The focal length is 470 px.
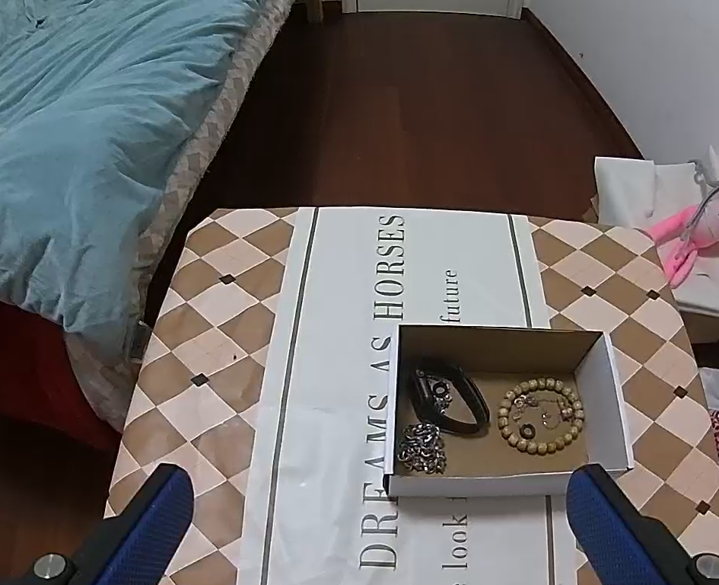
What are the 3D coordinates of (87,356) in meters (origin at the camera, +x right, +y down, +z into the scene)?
(-0.314, 0.066, 0.468)

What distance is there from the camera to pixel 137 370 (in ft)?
1.657

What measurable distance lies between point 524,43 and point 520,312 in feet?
6.657

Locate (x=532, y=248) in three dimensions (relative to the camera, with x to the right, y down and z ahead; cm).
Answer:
(19.3, -5.2, 49.9)

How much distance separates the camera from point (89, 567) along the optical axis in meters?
0.064

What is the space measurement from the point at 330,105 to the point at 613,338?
1361mm

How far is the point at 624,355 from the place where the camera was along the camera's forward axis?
1.343 feet

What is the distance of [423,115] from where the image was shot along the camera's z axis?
1.480 m

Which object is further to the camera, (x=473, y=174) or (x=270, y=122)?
(x=270, y=122)

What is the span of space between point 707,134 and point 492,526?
1100 mm

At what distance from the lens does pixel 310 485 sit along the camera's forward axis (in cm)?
35.2

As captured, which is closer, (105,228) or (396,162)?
(105,228)

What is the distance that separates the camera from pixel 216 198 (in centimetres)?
126.1

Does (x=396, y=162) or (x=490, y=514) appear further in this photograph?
(x=396, y=162)

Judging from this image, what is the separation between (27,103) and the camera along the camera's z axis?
2.140 ft

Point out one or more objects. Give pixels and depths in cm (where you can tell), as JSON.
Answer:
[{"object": "open cardboard box", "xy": [614, 394], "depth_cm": 31.7}, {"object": "table", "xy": [313, 577], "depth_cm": 30.6}, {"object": "blue duvet", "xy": [17, 151], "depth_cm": 40.8}, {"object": "black band", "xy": [450, 398]}, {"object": "silver chain bracelet", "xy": [424, 448]}, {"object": "wooden bead bracelet", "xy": [542, 419]}]

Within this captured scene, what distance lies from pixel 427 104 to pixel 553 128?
17.55 inches

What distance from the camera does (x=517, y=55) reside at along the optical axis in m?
1.820
